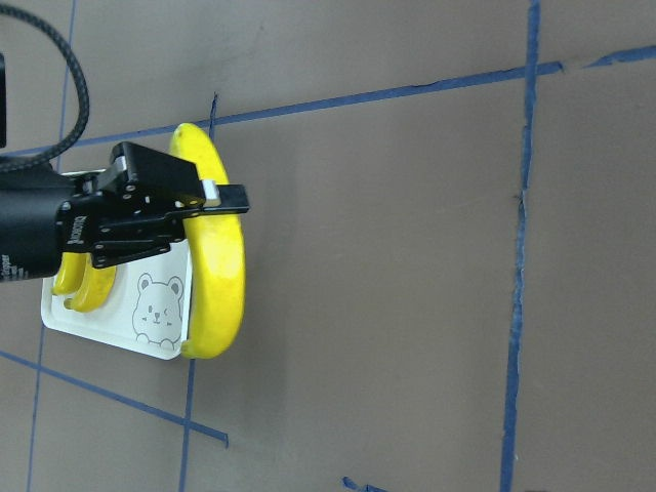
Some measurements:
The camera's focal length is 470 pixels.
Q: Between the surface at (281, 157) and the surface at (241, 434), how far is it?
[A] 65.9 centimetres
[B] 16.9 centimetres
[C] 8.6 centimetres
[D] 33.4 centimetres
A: D
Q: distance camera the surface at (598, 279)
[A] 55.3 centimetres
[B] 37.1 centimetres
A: B
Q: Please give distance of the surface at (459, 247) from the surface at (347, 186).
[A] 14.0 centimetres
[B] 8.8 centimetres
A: A
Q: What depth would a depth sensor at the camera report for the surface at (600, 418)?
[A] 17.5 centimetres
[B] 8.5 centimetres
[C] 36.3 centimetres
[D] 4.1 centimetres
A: C
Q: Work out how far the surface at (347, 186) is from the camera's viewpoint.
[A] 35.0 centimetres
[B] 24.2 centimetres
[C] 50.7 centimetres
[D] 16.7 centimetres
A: C
